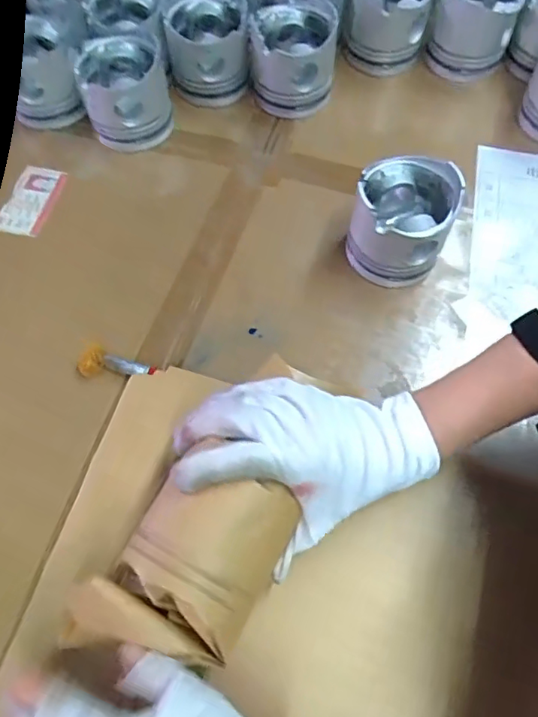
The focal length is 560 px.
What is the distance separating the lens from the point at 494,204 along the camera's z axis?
0.608 meters

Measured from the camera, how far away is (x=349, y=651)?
0.390m

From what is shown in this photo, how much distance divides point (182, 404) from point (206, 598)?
182mm

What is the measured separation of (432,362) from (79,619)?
35.6 centimetres

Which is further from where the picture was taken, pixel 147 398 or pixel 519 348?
pixel 147 398

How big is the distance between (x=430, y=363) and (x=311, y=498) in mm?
213

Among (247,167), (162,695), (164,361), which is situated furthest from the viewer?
(247,167)

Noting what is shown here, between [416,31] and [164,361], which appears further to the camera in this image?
[416,31]

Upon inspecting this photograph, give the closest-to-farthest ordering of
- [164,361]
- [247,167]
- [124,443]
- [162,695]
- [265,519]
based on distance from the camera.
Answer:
[162,695]
[265,519]
[124,443]
[164,361]
[247,167]

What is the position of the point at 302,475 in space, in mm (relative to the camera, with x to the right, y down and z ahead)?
(21, 74, 353)

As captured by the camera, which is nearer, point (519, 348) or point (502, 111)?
point (519, 348)

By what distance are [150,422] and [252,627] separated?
6.93 inches

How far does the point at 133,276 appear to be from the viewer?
23.45 inches

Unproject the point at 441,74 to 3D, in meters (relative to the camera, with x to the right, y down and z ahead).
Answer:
(0.221, -0.364, 0.715)

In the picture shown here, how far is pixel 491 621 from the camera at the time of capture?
1.357 ft

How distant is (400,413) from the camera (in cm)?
38.3

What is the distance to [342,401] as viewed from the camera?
0.397 metres

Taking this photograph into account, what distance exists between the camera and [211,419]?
0.371 m

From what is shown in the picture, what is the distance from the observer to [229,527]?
0.341m

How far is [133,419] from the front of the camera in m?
0.465

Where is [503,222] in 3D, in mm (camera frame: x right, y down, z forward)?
(249, -145, 592)

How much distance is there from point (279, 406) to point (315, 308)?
0.623 ft

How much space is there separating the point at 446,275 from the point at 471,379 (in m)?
0.218
